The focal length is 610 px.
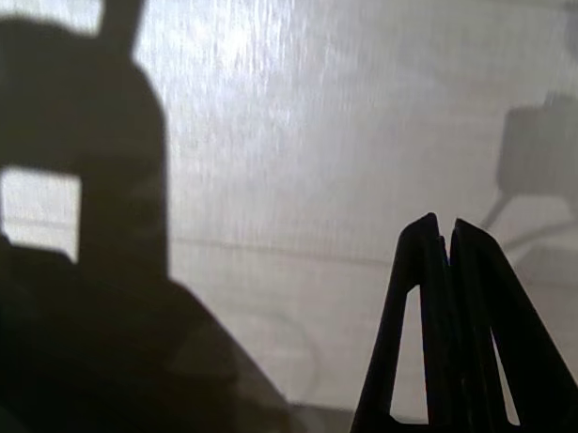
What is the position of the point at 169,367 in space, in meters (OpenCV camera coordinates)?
(-0.091, 0.119, 0.491)

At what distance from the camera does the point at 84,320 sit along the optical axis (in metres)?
0.49

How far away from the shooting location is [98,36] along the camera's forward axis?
436 mm

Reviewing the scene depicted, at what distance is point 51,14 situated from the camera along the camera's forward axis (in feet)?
1.44

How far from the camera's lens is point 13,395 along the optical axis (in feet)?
1.62

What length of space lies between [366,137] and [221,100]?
101mm

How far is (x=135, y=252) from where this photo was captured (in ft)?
1.55

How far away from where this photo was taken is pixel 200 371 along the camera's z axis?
487 mm

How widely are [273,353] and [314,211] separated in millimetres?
119

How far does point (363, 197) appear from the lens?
1.393 ft

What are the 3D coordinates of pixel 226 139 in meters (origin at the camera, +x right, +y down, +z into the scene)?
(-0.040, -0.052, 0.435)

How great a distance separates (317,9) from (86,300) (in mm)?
276

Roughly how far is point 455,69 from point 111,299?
30.4 cm

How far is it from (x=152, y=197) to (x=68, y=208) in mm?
65

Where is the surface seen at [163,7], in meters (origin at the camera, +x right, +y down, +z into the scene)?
(-0.078, -0.134, 0.421)

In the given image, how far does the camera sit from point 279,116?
0.42m

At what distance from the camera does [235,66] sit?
420mm

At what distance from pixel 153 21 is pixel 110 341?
0.24m
